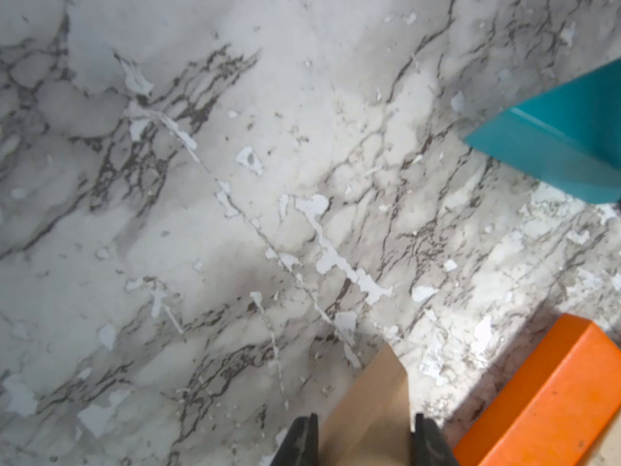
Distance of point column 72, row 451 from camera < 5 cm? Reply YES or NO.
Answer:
NO
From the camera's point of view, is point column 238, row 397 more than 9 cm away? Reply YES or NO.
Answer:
YES
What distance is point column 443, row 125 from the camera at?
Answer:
Its depth is about 10.9 cm.
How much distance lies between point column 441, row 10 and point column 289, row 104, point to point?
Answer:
They're about 6.2 cm apart.
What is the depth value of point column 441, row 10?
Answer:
It's 10.9 cm away.
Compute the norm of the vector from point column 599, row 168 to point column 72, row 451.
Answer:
Best guess: 17.9 cm.
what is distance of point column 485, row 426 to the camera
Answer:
Roughly 9.9 cm.
